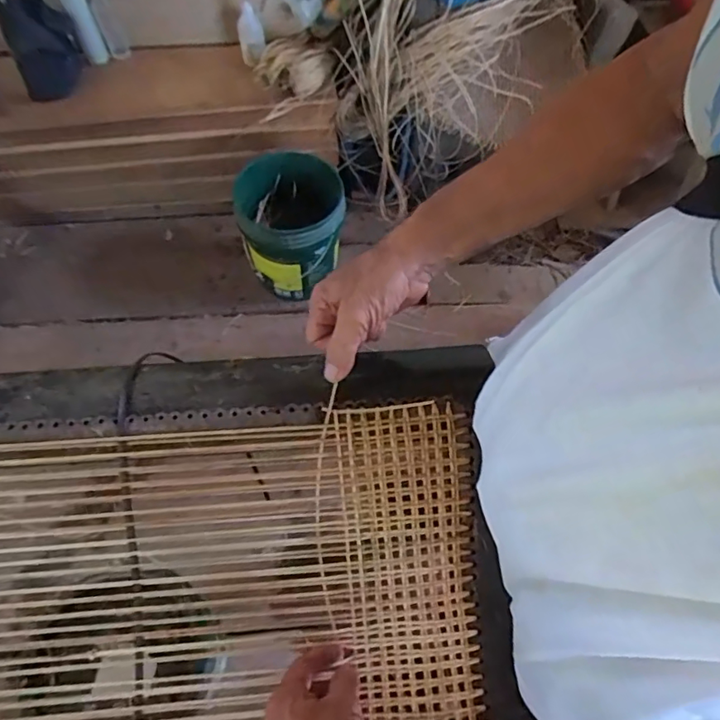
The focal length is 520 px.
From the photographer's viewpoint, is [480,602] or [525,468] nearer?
[525,468]

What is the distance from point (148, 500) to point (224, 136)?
1.34 m

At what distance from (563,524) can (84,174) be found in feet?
5.47

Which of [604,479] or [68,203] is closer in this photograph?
[604,479]

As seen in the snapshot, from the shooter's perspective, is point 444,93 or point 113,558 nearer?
point 113,558

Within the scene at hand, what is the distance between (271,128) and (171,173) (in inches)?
13.36

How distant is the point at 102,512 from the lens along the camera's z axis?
43.6 cm

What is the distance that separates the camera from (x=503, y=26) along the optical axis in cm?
135.3

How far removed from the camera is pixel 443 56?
1.32 meters

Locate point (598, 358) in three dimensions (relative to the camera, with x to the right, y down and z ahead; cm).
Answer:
(12.8, 0.0, 27.5)

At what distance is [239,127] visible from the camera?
1506mm

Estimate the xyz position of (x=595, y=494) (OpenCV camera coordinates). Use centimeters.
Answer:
(12.2, 7.0, 26.3)

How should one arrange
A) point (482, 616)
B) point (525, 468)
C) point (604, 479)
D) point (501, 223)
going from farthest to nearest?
1. point (482, 616)
2. point (501, 223)
3. point (525, 468)
4. point (604, 479)

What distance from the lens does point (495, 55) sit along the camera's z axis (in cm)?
137.5

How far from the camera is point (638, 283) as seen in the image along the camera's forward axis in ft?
0.89

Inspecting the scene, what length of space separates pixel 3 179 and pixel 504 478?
1738mm

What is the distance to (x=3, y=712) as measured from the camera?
427 millimetres

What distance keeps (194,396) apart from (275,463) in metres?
0.09

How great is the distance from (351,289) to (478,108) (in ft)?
3.98

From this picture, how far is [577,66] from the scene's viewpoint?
4.560 feet

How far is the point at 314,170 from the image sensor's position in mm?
1414

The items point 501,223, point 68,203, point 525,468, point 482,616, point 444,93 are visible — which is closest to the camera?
point 525,468

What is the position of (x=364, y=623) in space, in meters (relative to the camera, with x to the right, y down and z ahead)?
(0.004, 0.236, 0.451)
